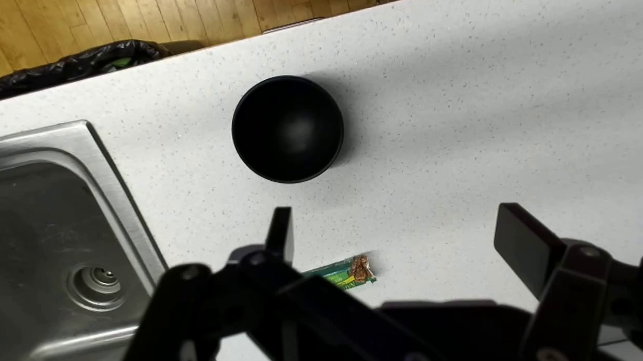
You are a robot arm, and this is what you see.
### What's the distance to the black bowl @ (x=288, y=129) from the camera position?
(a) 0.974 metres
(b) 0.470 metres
b

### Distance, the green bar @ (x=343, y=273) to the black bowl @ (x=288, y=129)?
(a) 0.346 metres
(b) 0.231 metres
b

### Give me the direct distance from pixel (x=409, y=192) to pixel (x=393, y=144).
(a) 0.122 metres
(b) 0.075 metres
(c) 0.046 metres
b

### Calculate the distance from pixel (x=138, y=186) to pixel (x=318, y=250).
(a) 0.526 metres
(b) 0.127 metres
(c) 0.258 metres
c

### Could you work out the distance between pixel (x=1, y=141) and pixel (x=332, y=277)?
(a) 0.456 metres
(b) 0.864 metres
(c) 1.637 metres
a

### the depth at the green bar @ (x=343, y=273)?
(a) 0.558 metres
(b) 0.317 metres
a

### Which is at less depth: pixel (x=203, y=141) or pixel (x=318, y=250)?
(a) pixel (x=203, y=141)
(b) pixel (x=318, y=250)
a

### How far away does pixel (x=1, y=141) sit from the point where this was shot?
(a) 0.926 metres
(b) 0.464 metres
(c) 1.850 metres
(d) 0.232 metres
b

